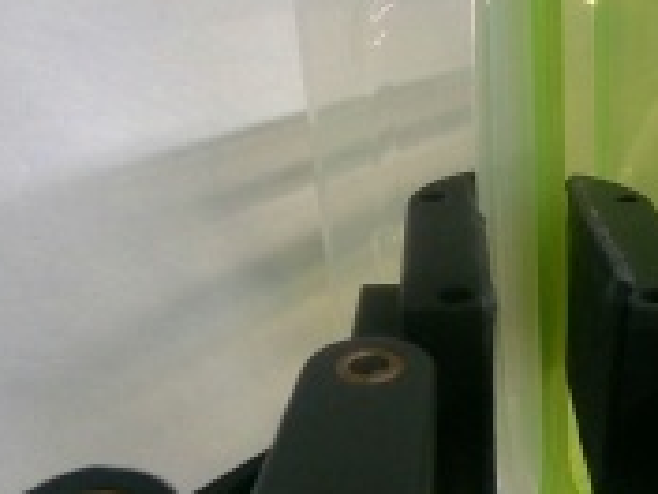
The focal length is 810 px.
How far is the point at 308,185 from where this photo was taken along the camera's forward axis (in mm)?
177

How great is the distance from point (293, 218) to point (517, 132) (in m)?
0.077

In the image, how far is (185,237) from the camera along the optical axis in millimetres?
154

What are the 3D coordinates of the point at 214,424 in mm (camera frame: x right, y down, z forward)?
(-19, 30, 142)

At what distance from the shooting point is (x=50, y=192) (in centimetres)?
14.3

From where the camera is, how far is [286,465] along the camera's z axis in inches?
2.51

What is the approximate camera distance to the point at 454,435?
0.272 ft

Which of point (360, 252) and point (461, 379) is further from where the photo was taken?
point (360, 252)

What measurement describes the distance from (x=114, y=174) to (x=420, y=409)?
98 millimetres

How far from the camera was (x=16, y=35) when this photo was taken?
0.152 m

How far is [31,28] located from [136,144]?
2.6 centimetres

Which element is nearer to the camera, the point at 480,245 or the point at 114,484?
the point at 114,484

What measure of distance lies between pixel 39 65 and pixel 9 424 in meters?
0.064

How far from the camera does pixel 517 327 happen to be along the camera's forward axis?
0.108m

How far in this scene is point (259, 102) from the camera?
0.585ft

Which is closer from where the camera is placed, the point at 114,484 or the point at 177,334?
the point at 114,484

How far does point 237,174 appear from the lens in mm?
167

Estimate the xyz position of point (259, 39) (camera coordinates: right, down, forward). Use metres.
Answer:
(-0.014, -0.046, 0.186)

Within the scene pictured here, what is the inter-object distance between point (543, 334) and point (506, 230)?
0.015 metres

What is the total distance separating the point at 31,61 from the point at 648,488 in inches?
4.87

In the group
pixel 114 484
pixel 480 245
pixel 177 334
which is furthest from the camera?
pixel 177 334

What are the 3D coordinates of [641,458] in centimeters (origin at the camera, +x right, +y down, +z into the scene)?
(3.3, 2.3, 8.2)

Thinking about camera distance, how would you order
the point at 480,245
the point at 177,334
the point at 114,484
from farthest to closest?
1. the point at 177,334
2. the point at 480,245
3. the point at 114,484
